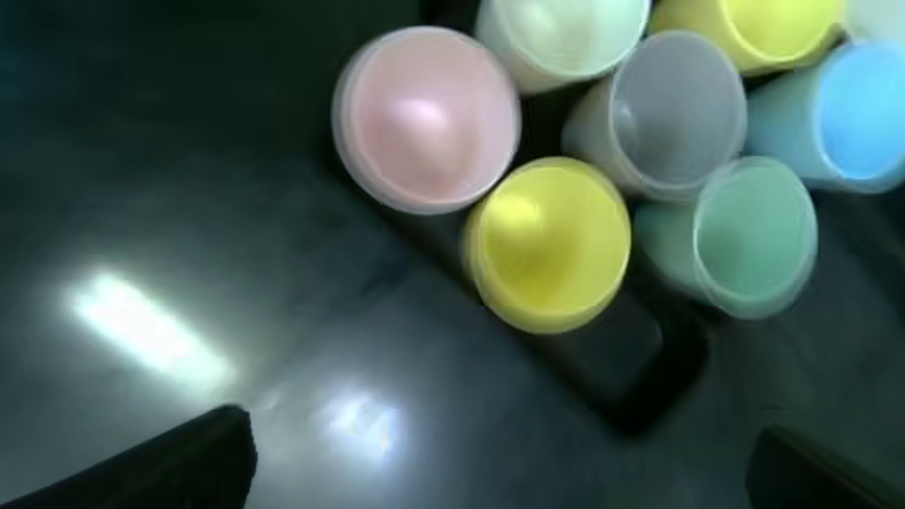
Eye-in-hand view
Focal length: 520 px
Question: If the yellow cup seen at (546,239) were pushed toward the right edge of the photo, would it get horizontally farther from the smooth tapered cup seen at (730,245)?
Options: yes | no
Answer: no

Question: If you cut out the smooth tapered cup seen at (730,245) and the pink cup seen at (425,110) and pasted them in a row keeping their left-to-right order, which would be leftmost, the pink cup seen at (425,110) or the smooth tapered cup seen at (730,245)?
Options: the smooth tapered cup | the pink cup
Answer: the pink cup

